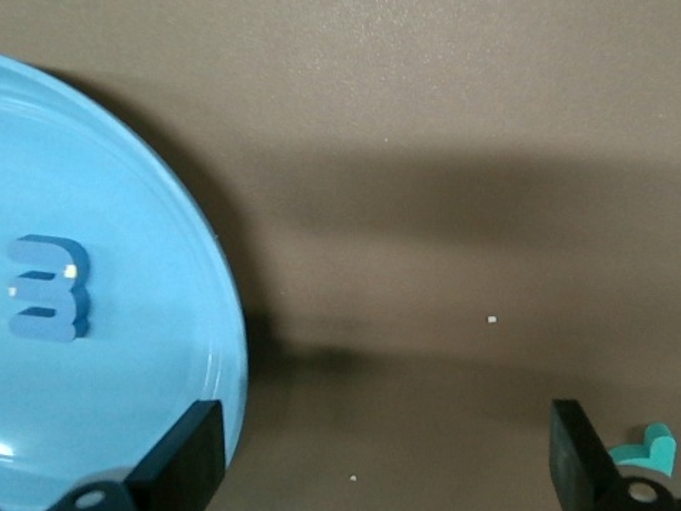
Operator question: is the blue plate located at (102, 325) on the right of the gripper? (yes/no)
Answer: no
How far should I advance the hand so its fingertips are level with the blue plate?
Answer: 1.4 inches
